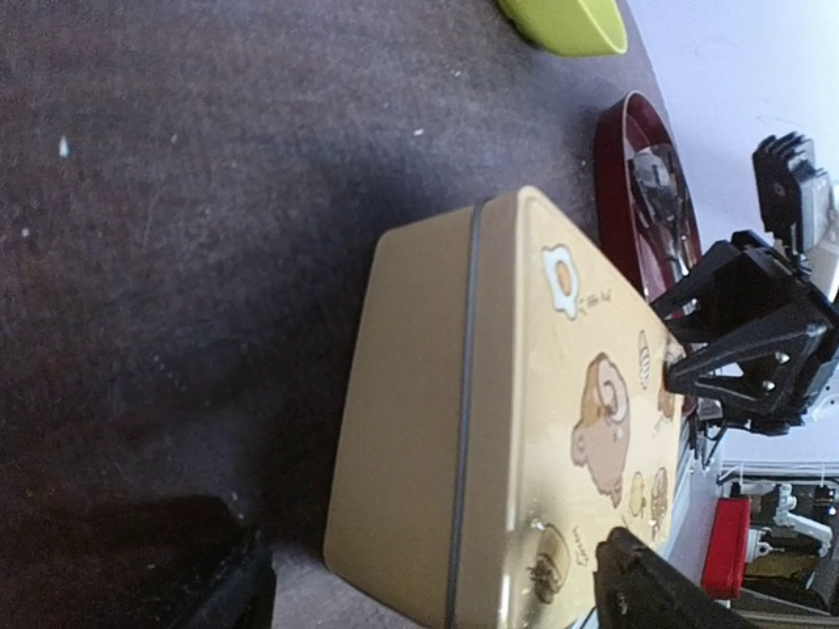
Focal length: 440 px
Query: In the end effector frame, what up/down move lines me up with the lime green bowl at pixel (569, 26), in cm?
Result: up by 15.5 cm
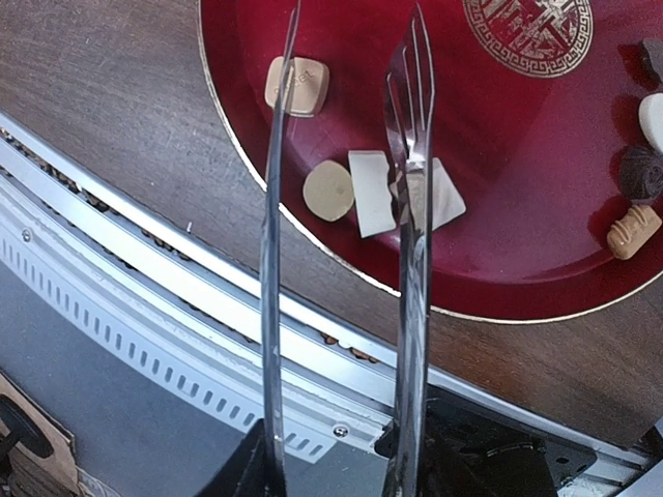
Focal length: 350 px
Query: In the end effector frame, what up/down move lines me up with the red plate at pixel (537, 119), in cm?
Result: up by 8.5 cm
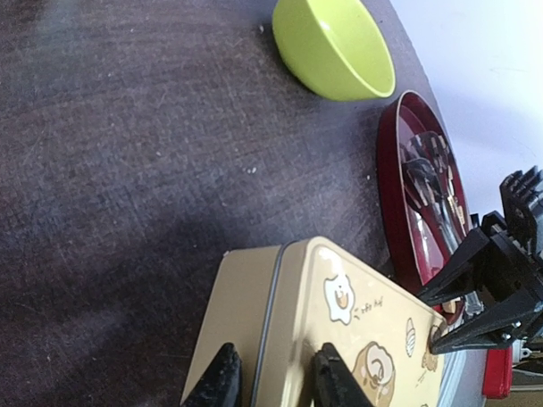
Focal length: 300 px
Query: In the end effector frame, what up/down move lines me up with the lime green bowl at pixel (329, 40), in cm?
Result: up by 10.7 cm
